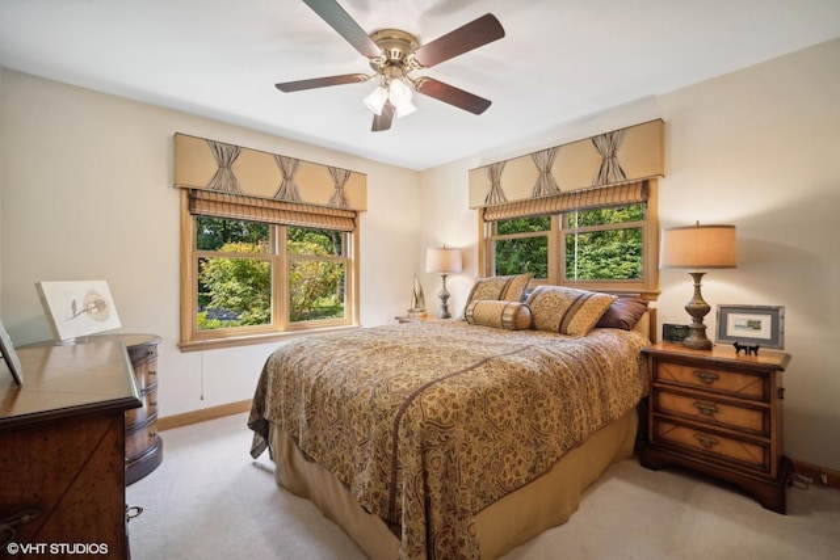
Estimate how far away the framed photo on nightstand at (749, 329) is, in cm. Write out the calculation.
Edge pixels: (716, 325), (784, 327)
Actual size ≈ 39.8 cm
Size in pixels = √((784 − 716)² + (327 − 325)²) = 68 px
Focal length ≈ 360 px
Depth = focal length × actual size ÷ size in pixels = 360 × 39.8 ÷ 68 = 210.7 cm
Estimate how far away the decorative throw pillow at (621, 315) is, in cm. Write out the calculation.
Edge pixels: (595, 327), (647, 303)
Actual size ≈ 40.7 cm
Size in pixels = √((647 − 595)² + (327 − 303)²) = 57 px
Depth = focal length × actual size ÷ size in pixels = 360 × 40.7 ÷ 57 = 257.1 cm
